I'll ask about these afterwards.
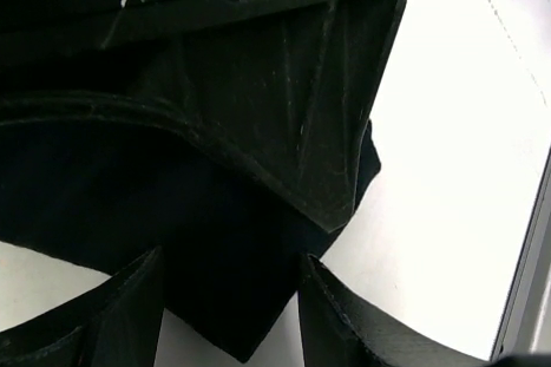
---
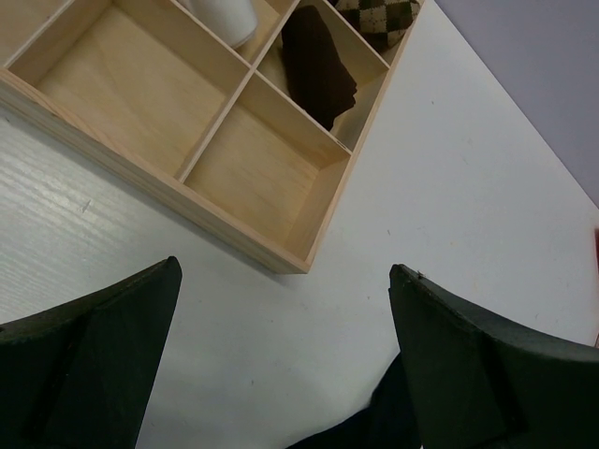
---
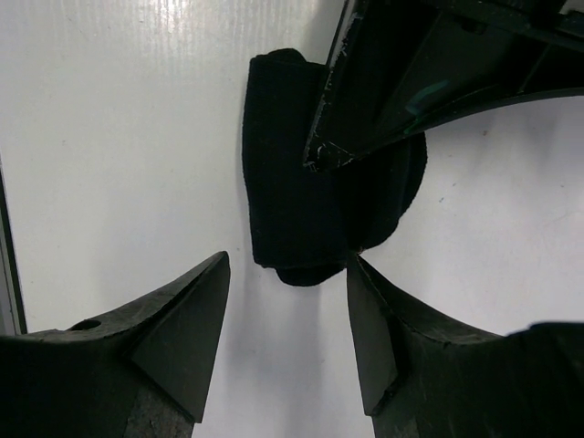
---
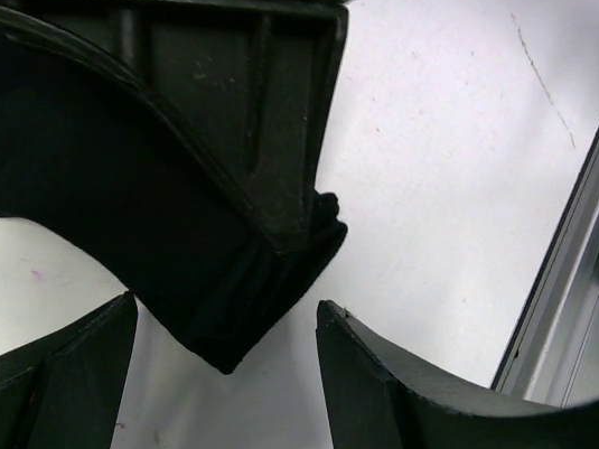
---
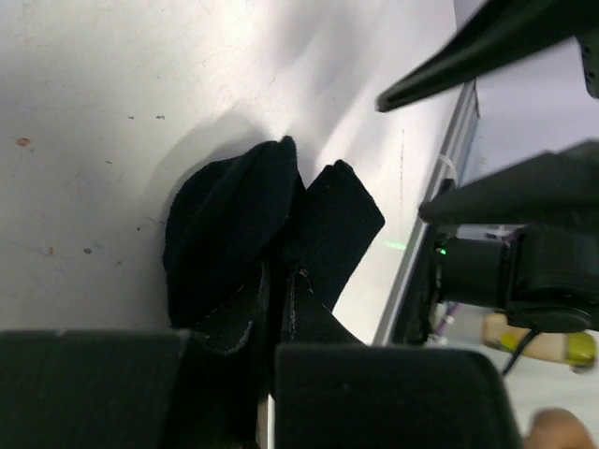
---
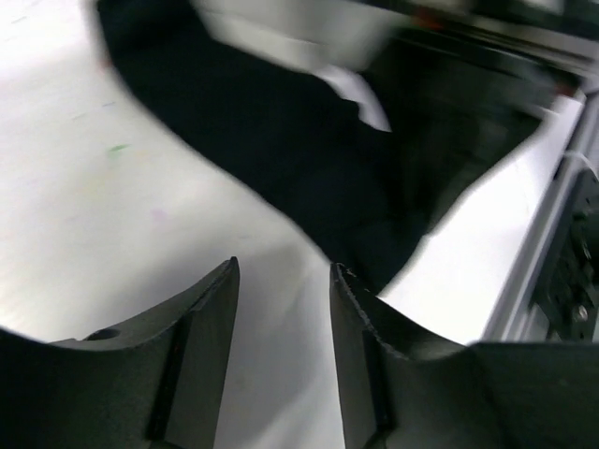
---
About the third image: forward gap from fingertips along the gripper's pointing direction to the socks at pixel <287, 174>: 1.5 in.
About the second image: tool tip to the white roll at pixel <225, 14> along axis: 8.6 in.
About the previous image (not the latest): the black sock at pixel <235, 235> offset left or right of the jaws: 0.6 in to the left.
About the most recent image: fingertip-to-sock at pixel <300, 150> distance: 2.9 in.
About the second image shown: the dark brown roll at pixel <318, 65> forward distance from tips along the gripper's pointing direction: 8.7 in.
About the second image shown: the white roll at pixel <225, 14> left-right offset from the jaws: 2.1 in to the left.
